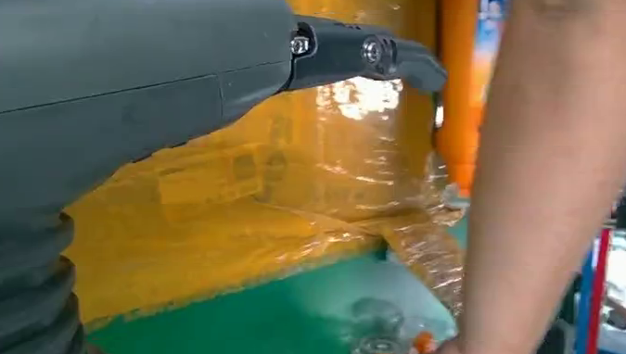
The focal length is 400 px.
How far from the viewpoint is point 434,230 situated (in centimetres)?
42.8

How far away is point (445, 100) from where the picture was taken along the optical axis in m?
0.453

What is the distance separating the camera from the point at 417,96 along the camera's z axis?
42.9cm

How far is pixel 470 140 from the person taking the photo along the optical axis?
0.442 meters

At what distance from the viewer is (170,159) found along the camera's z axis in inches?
9.11

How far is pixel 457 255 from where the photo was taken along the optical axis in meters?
0.402

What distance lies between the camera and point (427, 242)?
0.392 m
